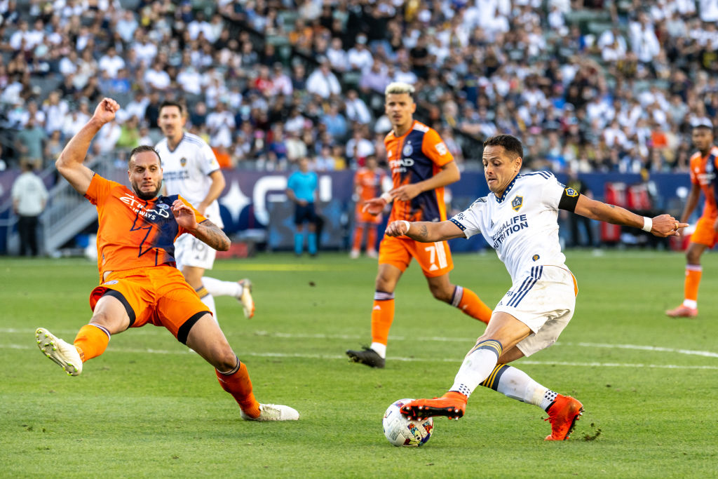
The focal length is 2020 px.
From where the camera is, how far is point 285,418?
1334cm

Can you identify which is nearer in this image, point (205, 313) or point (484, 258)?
point (205, 313)

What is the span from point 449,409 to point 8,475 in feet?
7.75

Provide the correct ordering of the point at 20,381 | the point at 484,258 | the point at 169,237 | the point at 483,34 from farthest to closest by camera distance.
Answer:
the point at 483,34
the point at 484,258
the point at 20,381
the point at 169,237

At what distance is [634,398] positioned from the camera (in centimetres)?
1510

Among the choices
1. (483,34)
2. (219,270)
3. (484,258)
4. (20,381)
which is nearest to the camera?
(20,381)

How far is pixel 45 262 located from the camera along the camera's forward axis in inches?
1708

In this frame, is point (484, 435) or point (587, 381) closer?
point (484, 435)

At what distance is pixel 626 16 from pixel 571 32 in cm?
536

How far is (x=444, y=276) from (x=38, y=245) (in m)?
30.2

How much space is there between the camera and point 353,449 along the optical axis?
11531 millimetres

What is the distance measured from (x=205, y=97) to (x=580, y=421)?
4018 cm

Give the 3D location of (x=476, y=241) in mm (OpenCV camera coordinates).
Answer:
(3132, 56, 53781)

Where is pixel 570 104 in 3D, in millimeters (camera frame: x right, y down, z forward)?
(6918, -4428, 66000)

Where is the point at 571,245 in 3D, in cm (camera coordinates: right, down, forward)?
(591, 16, 5600)

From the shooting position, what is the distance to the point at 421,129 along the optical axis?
1916cm

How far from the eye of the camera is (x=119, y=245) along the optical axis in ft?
43.6

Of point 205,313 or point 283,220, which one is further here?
point 283,220

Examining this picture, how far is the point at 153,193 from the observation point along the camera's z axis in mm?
13562

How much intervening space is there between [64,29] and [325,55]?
10.3 meters

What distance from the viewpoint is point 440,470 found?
10352mm

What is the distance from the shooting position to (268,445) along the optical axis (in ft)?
38.4

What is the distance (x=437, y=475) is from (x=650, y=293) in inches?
903
